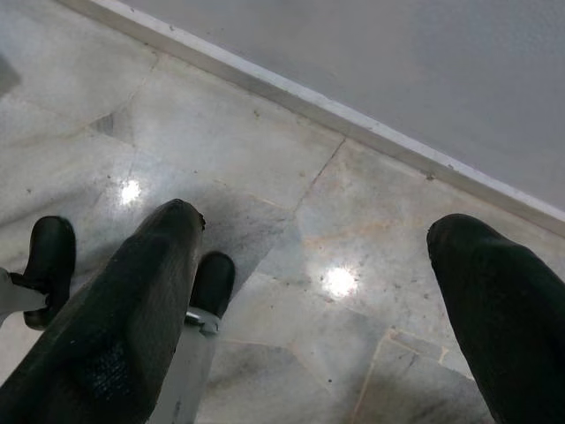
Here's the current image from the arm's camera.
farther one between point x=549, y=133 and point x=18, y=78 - point x=18, y=78
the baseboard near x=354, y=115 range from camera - 55.0 cm
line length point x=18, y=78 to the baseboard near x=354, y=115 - 57.6 cm
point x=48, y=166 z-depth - 62.4 cm
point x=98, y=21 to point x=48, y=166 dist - 26.5 cm
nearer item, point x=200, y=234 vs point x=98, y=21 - point x=200, y=234
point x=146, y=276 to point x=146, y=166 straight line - 60.9 cm
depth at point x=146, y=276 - 6.5 cm
